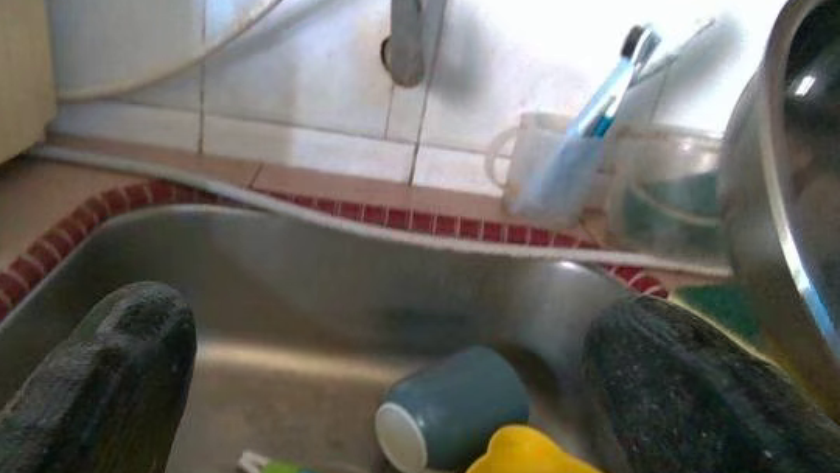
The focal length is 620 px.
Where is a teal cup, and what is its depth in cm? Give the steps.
Location: (437, 419)
Endpoints: (386, 455), (513, 370)
Span in the image = sqrt((513 - 386)^2 + (455 - 370)^2) = 153 px
True span: about 11.5 cm
Depth = focal length * true span / span in the image = 620 * 11.5 / 153 = 46.6 cm
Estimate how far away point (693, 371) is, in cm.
7.7
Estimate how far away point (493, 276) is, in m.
0.51
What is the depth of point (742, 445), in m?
0.07
